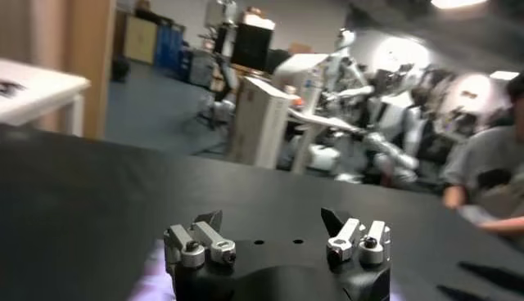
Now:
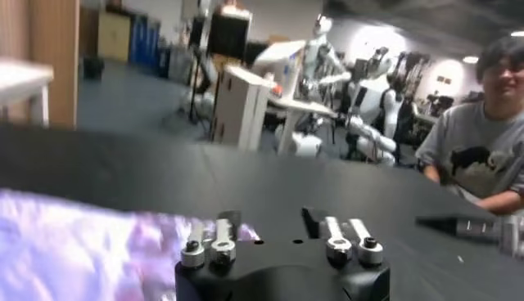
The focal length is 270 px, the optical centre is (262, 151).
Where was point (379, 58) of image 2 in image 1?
[403, 74]
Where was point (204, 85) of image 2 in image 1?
[224, 91]
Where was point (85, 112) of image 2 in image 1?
[110, 113]
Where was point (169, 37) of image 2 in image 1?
[192, 42]
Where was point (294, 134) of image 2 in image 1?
[311, 146]
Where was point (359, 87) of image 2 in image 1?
[380, 102]
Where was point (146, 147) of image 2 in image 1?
[173, 166]
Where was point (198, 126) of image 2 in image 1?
[217, 131]
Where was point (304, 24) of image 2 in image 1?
[325, 32]
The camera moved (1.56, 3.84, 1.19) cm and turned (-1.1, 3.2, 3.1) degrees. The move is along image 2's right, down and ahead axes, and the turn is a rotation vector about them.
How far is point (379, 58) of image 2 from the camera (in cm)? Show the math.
Match in image 1: (403, 74)
Lens distortion: small
With the camera's turn undone = (403, 74) rotated by (1.1, -3.2, -3.1) degrees = (381, 64)
Disparity in y = 64 − 58 = 6 px, too small to triangulate
Estimated depth ≈ 196.9 cm
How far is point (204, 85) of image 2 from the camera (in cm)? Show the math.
Match in image 1: (224, 91)
Lens distortion: small
With the camera's turn undone = (224, 91) rotated by (1.1, -3.2, -3.1) degrees = (205, 88)
Disparity in y = 88 − 85 = 3 px, too small to triangulate
Estimated depth ≈ 385.5 cm
